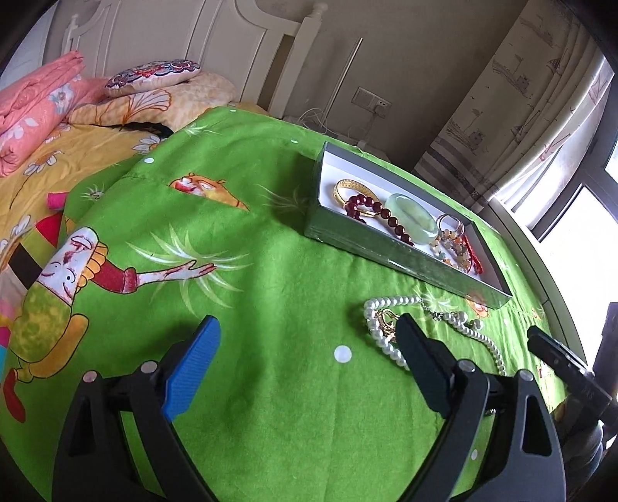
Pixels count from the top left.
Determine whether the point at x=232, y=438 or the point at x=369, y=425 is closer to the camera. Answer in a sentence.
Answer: The point at x=232, y=438 is in front.
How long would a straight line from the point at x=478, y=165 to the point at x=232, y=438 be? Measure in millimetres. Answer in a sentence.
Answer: I get 1010 millimetres.
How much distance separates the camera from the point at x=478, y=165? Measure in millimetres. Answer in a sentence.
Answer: It's roughly 690 millimetres from the lens.
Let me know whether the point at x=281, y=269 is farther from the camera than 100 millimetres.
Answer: yes
